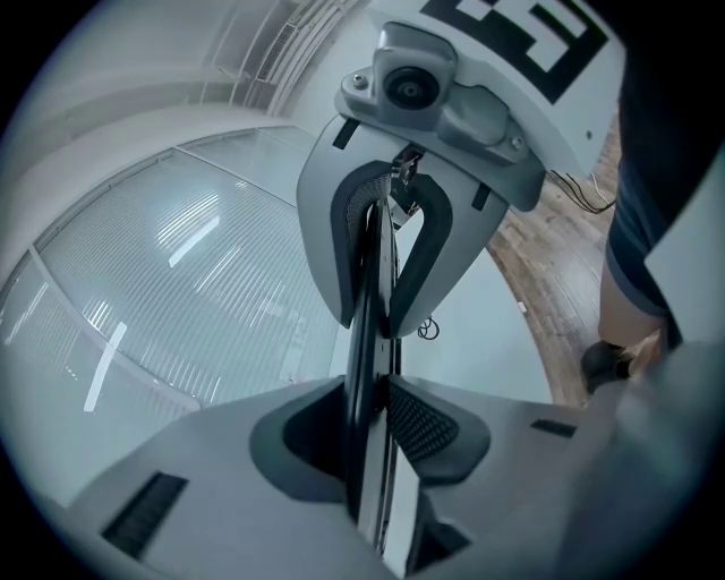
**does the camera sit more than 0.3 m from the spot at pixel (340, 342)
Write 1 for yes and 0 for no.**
1

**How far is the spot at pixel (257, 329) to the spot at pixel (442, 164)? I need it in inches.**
They're about 25.6 in apart.

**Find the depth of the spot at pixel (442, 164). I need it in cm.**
About 8.1 cm from the camera.

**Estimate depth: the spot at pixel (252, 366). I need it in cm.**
Looks like 46.9 cm.

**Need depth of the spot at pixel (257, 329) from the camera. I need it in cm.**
The camera is 53.4 cm from the spot at pixel (257, 329).

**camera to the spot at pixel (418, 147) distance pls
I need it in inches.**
That's 3.1 in.

